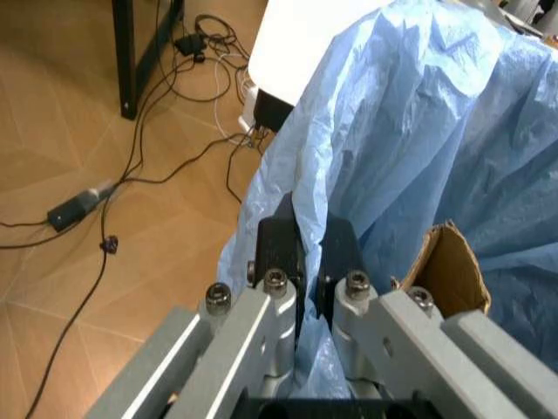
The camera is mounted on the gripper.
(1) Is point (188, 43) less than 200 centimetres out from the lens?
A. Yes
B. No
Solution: A. Yes
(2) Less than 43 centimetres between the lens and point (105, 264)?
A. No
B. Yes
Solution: A. No
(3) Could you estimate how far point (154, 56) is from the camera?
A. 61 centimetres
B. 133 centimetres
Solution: B. 133 centimetres
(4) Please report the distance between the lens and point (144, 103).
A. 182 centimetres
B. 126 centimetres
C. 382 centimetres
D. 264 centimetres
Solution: B. 126 centimetres
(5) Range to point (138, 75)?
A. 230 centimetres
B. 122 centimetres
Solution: B. 122 centimetres
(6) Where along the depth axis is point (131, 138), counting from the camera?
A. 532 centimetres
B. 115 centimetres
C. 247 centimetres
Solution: B. 115 centimetres
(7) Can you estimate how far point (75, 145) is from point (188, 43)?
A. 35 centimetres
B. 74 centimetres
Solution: B. 74 centimetres
